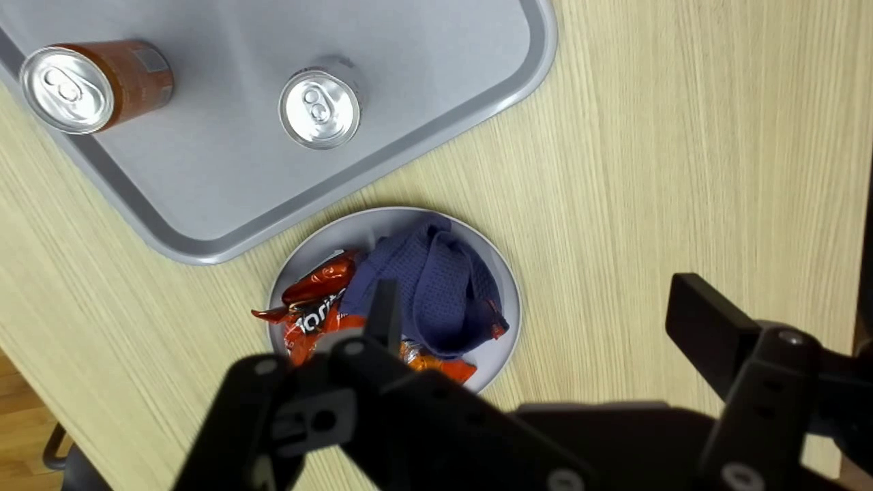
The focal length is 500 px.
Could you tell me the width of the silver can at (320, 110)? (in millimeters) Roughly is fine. 56 mm.
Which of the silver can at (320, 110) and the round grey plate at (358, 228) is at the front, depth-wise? The silver can.
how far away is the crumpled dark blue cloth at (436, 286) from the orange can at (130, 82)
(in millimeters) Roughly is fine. 276 mm.
